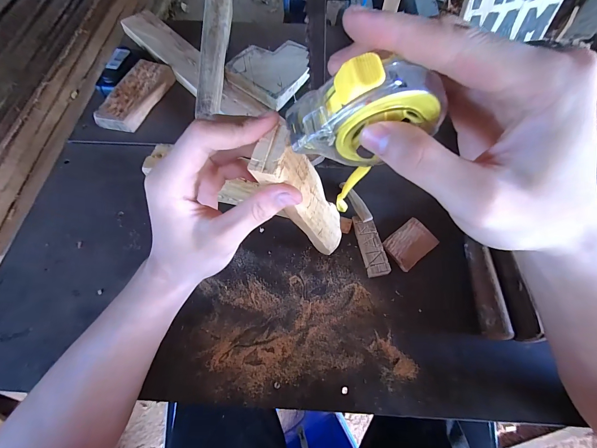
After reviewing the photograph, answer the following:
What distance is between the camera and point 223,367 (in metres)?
0.285

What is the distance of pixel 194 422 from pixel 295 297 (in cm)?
24.7

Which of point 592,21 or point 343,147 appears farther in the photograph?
point 592,21

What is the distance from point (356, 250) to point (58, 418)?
0.308m

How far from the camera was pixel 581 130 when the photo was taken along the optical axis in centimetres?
10.7

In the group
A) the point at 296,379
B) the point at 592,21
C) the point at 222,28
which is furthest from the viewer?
the point at 592,21

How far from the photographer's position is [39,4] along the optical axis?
1.052 m

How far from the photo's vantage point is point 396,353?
29.1 cm

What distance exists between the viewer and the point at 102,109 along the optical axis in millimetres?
403

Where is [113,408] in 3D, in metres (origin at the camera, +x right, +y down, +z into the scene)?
(-0.159, 0.159, 0.236)

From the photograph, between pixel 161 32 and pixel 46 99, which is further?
pixel 46 99

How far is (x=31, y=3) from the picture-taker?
1028 mm

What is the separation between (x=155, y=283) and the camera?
205 millimetres

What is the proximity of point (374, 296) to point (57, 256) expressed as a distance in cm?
38.4

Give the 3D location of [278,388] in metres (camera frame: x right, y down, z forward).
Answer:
(-0.020, 0.166, 0.277)

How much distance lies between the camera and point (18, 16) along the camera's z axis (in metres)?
0.990

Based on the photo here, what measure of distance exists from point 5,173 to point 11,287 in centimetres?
89.6

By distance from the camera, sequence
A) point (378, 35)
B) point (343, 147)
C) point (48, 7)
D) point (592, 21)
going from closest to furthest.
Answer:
point (378, 35) → point (343, 147) → point (592, 21) → point (48, 7)

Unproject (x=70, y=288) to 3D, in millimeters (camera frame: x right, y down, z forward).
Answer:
(-264, 75, 319)

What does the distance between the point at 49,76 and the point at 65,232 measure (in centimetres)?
113.3

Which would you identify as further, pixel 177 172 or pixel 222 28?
pixel 222 28

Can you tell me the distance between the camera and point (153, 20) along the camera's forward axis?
0.495 metres

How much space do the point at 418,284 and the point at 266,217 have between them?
23.0cm
